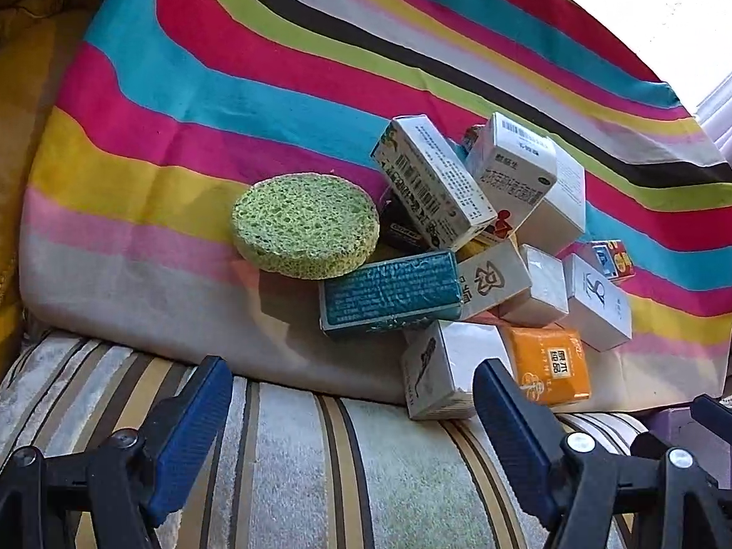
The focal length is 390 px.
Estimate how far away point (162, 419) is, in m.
0.08
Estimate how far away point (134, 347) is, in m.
0.17
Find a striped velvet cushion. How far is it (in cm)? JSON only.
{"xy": [331, 515], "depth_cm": 11.3}
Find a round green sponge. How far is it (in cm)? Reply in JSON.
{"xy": [299, 224], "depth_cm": 19.2}
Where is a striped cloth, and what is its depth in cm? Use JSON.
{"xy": [286, 13], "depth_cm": 32.7}
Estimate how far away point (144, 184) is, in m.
0.20
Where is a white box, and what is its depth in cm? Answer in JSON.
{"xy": [445, 205], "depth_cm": 18.6}
